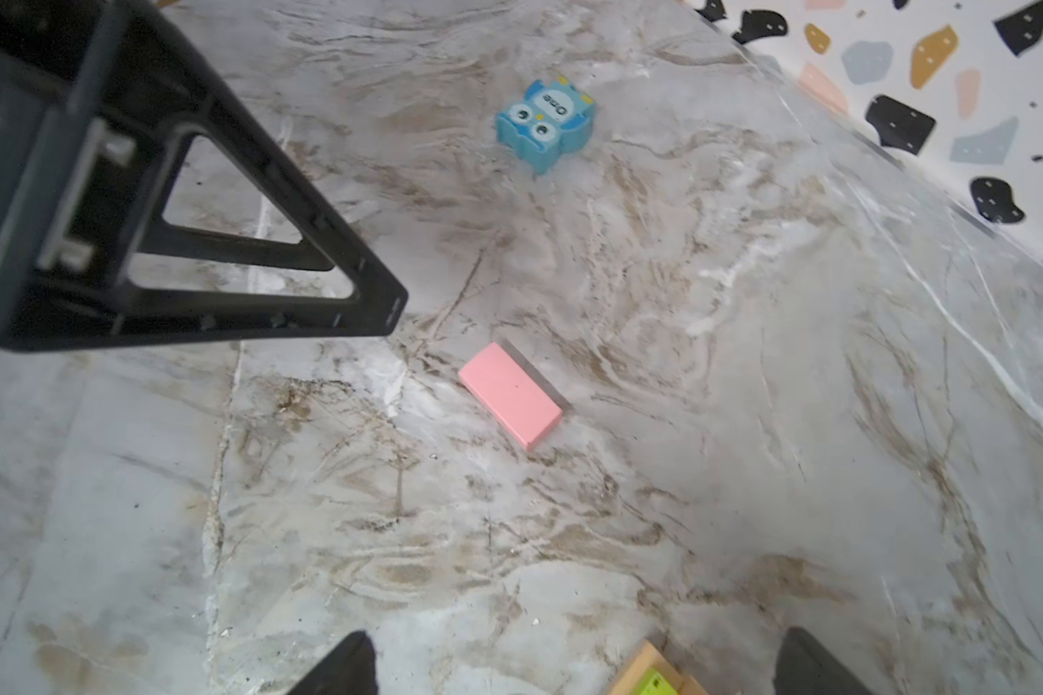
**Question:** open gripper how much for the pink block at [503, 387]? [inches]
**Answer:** 1.2

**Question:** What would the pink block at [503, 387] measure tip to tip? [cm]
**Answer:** 6.2

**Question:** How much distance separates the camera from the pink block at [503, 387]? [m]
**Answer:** 0.275

